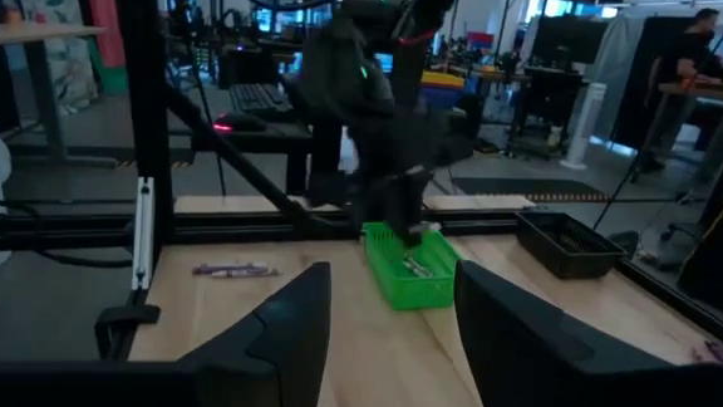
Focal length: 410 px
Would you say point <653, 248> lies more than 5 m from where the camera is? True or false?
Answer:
false
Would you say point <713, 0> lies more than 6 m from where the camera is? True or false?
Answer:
false
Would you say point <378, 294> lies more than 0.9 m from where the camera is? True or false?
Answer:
false
